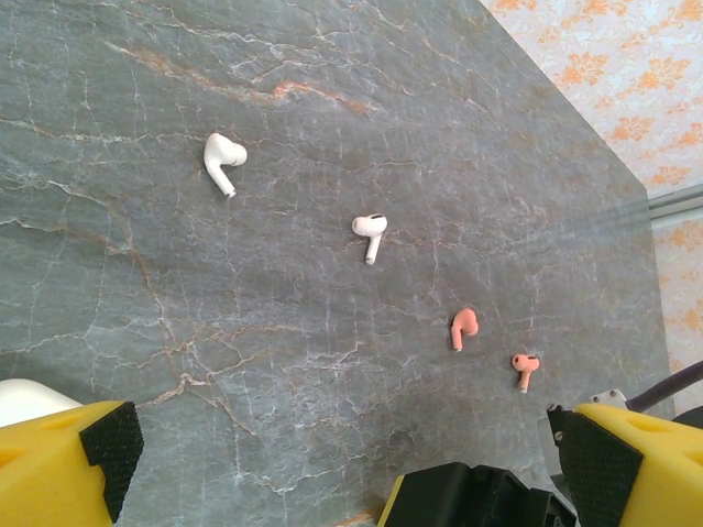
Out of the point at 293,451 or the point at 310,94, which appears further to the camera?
the point at 310,94

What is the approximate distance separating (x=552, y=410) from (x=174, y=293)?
222mm

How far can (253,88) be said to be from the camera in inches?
10.21

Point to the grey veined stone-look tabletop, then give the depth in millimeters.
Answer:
(164,274), 203 millimeters

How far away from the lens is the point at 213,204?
0.227 metres

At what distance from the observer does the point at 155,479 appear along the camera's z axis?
183 mm

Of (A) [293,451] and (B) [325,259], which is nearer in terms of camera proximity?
(A) [293,451]

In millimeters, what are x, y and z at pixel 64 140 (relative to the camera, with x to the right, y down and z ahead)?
(-127, -55, 188)

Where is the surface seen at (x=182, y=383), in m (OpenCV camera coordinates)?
(-0.078, 0.055, 0.198)

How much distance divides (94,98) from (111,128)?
1.5 cm

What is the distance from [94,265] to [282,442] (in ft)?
0.409

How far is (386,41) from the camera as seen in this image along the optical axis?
35.5cm

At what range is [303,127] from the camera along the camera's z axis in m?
0.277

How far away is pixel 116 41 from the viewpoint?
0.212 metres

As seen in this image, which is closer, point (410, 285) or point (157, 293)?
point (157, 293)

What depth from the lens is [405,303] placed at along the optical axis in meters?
0.302

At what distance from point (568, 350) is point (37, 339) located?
0.438 m

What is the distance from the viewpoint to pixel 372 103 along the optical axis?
1.067ft
